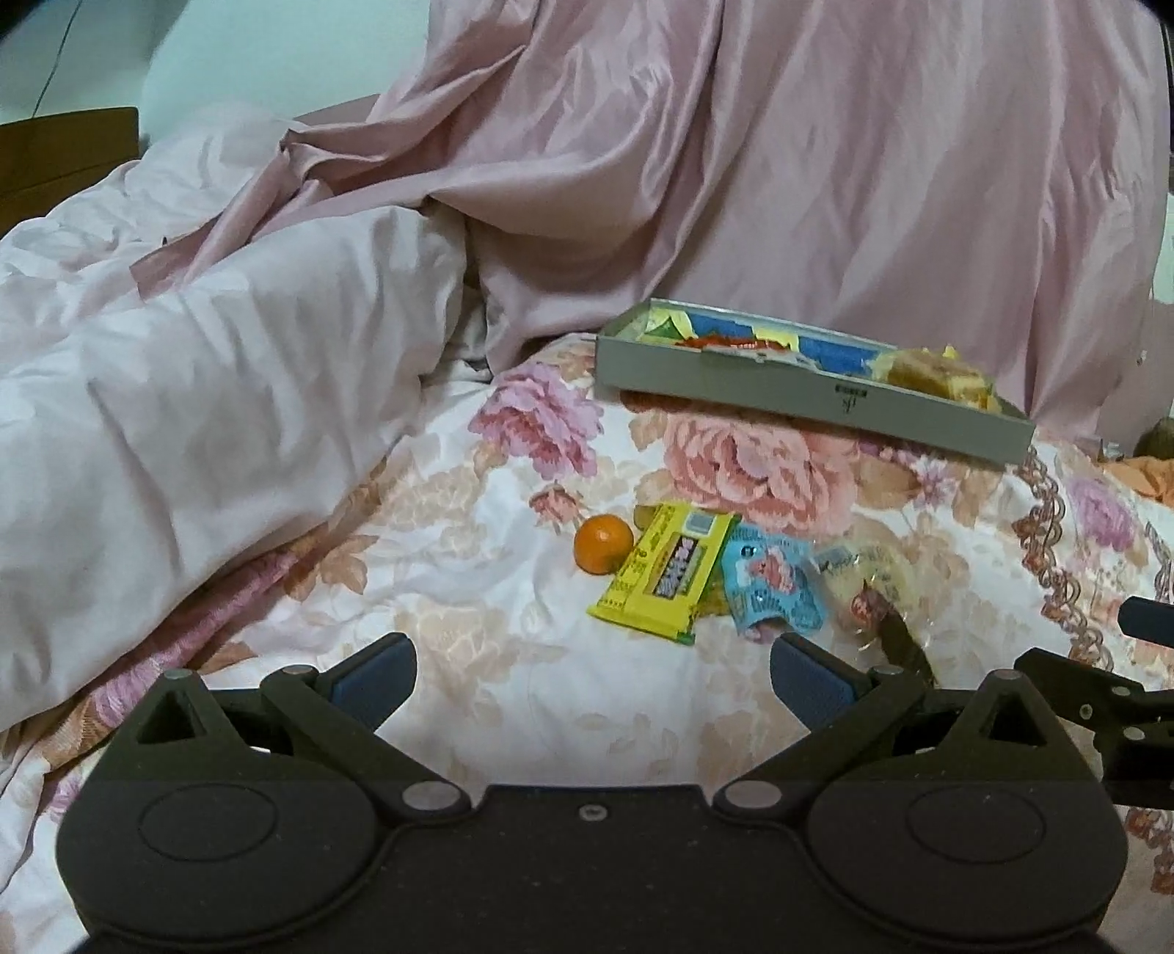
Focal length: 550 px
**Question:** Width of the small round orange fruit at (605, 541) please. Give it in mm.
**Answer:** approximately 31 mm

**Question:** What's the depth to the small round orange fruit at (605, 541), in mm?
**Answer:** approximately 308 mm

